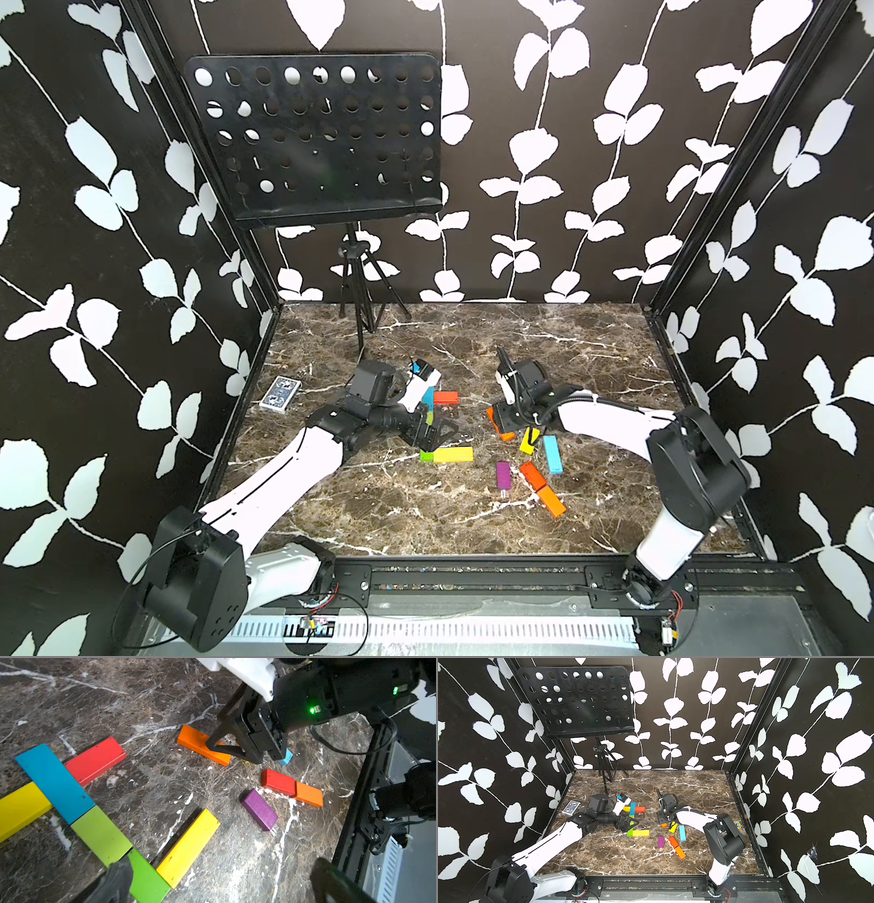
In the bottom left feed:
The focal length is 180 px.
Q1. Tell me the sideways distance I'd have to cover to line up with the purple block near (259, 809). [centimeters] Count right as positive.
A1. 6.5

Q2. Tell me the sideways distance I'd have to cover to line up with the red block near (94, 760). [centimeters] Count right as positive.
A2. -15.0

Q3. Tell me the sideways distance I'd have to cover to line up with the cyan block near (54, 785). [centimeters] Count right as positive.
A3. -17.8

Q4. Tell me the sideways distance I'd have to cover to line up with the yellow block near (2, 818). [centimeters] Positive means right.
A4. -20.5

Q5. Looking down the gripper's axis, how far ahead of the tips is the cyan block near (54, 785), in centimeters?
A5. 10.6

